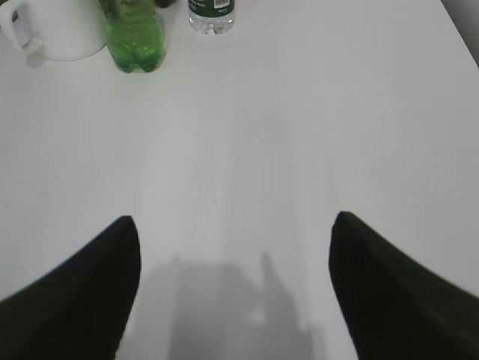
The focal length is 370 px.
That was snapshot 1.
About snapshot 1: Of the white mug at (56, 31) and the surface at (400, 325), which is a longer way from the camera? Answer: The white mug at (56, 31)
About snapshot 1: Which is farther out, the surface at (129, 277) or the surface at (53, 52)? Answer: The surface at (53, 52)
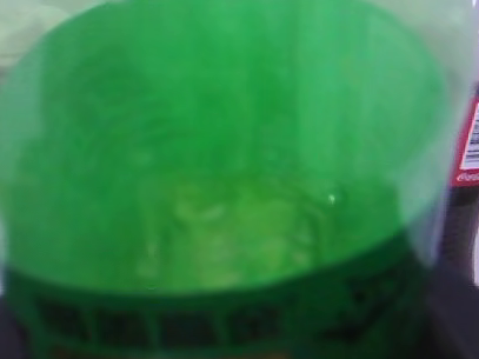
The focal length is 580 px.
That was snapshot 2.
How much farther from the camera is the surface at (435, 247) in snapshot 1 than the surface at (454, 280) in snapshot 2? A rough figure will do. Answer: 207 millimeters
